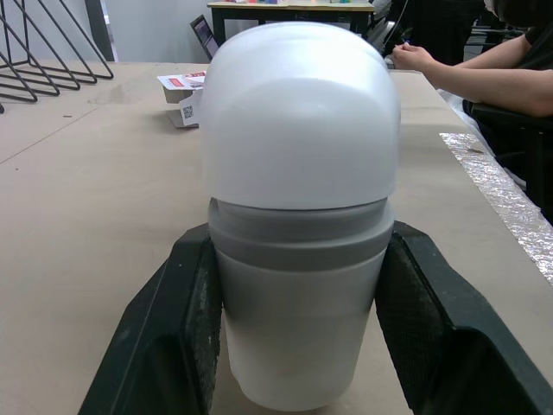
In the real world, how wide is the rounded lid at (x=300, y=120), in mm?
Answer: Around 41 mm
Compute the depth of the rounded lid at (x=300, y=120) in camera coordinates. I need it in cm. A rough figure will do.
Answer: Around 6 cm
